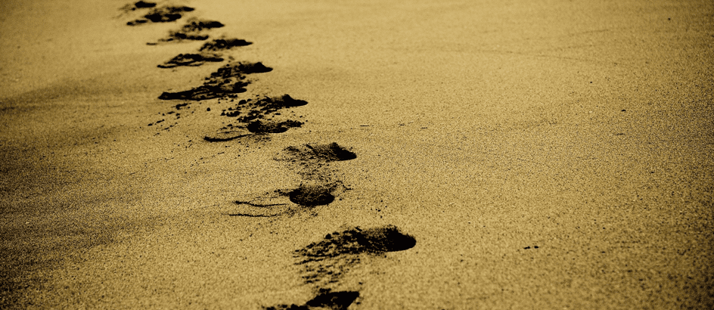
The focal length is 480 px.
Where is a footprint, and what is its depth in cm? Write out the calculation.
Location: (347, 252)
Edges: (296, 264), (409, 235)
Span in pixels = sqrt((409 - 296)^2 + (264 - 235)^2) = 117 px
Real span: about 30.0 cm
Depth = focal length * real span / span in pixels = 480 * 30.0 / 117 = 123.1 cm
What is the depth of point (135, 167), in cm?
159.8
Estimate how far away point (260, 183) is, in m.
1.45
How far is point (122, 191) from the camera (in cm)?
149.4
